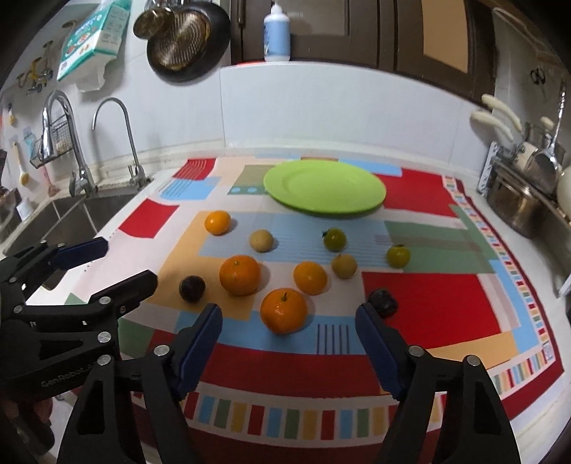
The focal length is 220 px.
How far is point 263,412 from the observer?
13.0 centimetres

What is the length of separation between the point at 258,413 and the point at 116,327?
4.66 inches

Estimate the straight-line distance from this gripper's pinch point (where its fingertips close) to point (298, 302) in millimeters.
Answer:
46

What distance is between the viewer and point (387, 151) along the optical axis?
0.46 meters

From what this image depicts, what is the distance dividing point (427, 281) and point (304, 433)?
0.692ft

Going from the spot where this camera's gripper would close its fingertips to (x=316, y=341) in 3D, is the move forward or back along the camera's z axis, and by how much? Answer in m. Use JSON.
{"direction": "forward", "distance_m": 0.049}

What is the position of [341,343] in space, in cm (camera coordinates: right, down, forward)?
(4.6, 8.6, 17.6)

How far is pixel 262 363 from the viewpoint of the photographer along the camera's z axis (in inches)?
6.38

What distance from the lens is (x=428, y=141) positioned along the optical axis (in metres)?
0.42

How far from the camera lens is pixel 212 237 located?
28.7 centimetres

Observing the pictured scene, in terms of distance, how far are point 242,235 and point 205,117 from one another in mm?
366

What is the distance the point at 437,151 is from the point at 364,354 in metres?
0.53

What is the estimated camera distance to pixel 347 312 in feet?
0.66

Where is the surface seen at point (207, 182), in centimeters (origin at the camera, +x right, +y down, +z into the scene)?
(-17.0, -13.0, 42.3)

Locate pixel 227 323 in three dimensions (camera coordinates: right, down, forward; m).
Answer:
(-0.057, 0.073, 0.191)

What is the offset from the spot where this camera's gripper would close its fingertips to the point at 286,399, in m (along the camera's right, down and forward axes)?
(-0.003, 0.082, 0.009)

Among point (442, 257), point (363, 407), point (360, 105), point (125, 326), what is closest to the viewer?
point (363, 407)

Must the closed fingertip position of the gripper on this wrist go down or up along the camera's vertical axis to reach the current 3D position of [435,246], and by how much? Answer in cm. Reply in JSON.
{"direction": "up", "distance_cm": 3.5}

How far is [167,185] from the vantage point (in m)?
0.40

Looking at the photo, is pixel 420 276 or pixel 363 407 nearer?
pixel 363 407

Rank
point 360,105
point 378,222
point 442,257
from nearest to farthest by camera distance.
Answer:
1. point 442,257
2. point 378,222
3. point 360,105

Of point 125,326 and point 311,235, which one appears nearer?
point 125,326

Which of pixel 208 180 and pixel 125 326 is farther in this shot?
pixel 208 180

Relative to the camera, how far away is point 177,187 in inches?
16.01

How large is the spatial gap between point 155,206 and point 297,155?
1.069 ft

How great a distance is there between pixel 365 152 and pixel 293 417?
51.0cm

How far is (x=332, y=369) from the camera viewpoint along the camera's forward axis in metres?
0.16
